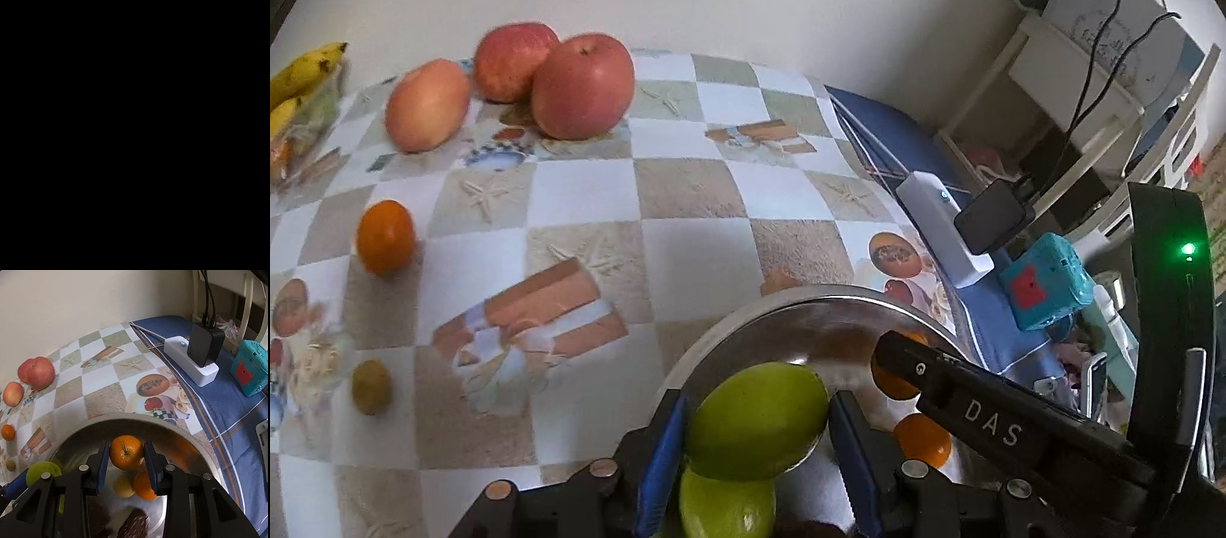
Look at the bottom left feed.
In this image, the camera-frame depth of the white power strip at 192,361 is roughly 19.2 centimetres.
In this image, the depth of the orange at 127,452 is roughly 11.2 centimetres.
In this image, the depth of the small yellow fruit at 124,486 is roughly 12.0 centimetres.
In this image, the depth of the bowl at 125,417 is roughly 15.2 centimetres.
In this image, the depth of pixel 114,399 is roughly 19.6 centimetres.
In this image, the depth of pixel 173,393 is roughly 18.5 centimetres.
